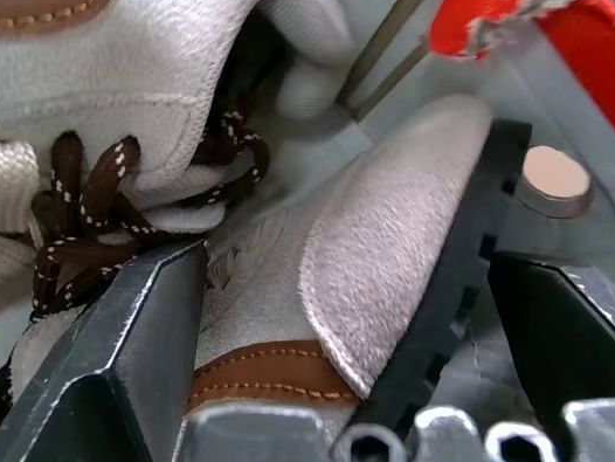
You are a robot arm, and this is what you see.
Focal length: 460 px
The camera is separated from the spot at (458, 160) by 9.3 cm.
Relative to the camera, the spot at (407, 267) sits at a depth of 7.8 cm.
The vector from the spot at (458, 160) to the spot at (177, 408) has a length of 7.1 cm.
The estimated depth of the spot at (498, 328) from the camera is 9.5 cm.
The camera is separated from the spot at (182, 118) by 8.8 cm.
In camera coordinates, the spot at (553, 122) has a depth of 9.8 cm.
